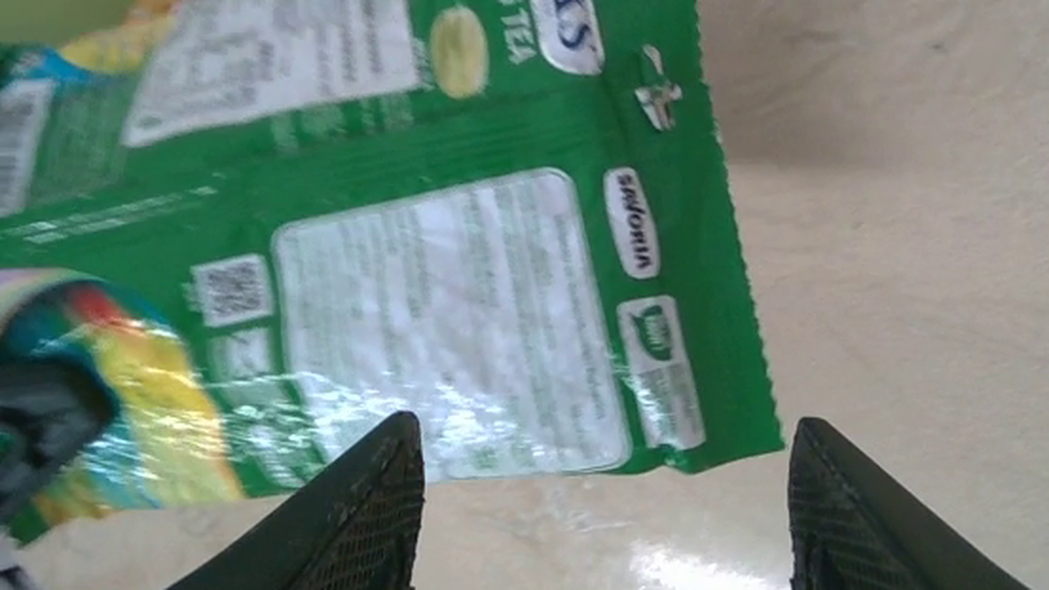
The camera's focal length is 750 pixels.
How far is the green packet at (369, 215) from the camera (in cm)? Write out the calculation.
Physical size ≈ 12.1 cm
Edges: (83, 272), (720, 146)
Size in the image = √((720 - 83)² + (272 - 146)²) = 649 px
Depth = focal length · physical size / size in the image = 750 · 12.1 / 649 = 14.0 cm
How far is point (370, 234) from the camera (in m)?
0.13
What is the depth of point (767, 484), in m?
0.21
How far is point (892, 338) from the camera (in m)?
0.19
